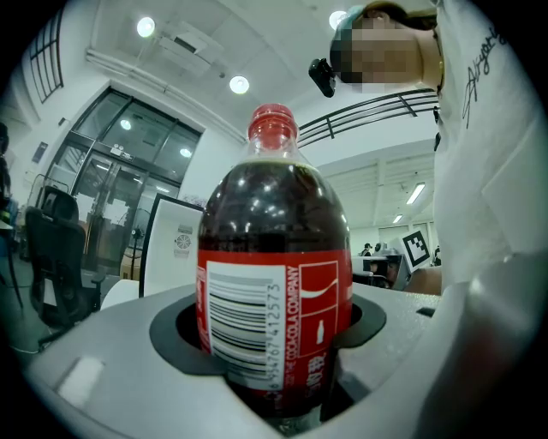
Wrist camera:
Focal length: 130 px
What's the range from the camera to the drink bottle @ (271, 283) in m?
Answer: 0.05
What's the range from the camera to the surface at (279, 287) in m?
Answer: 0.05
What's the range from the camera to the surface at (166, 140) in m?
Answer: 2.41
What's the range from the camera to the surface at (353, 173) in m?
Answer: 2.30
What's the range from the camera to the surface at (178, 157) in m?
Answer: 2.65
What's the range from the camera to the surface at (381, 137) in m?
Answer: 1.37
